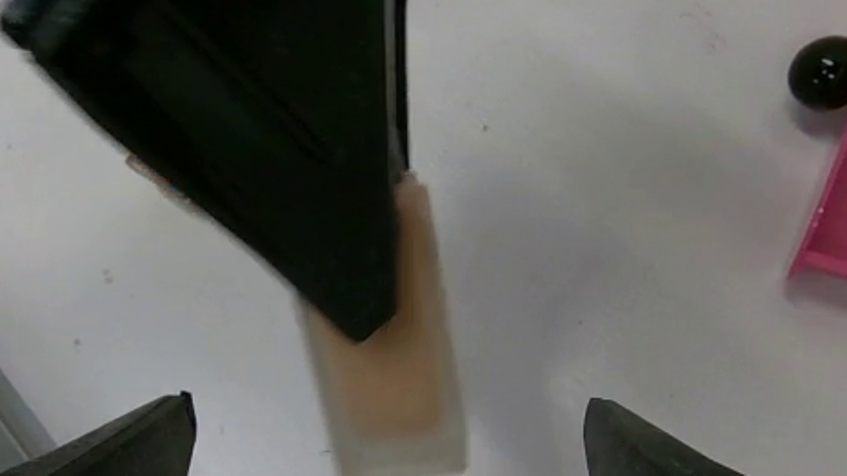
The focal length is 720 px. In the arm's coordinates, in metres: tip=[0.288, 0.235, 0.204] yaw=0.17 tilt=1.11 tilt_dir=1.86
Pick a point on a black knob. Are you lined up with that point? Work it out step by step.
Black knob: pixel (826, 73)
Where the gripper would land, going straight down: (404, 422)
Offset right in the image ≈ 0.143 m
Offset up in the image ≈ 0.151 m
Image right, in the arm's axes = (cos(yaw), sin(yaw)) = (cos(0.17), sin(0.17)) = (0.986, 0.169)
Image up, in the arm's axes = (-sin(yaw), cos(yaw)) = (-0.169, 0.986)
Move = offset right × image right + offset up × image up = 0.143 × (0.986, 0.169) + 0.151 × (-0.169, 0.986) = (0.115, 0.173) m
New position = tip + move = (0.288, 0.235) + (0.115, 0.173) = (0.403, 0.408) m
Length of the move = √(0.115² + 0.173²) = 0.208 m
Lined up (within 0.02 m)? 0.208 ≥ 0.02, so no
